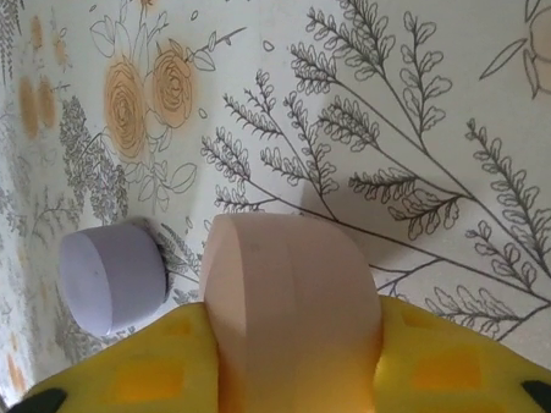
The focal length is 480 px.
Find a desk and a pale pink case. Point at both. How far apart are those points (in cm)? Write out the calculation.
Desk: pixel (478, 40), depth ~ 8.2 cm
Pale pink case: pixel (288, 328), depth ~ 7.2 cm
Offset in the image plane ~ 5.6 cm
Depth offset = 8.2 - 7.2 = 1.0 cm
Total distance = sqrt(offset in the image plane**2 + depth offset**2) = sqrt(5.6**2 + 1.0**2) = 5.7 cm
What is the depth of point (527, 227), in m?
0.080
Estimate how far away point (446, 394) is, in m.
0.060
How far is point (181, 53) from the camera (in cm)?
15.5
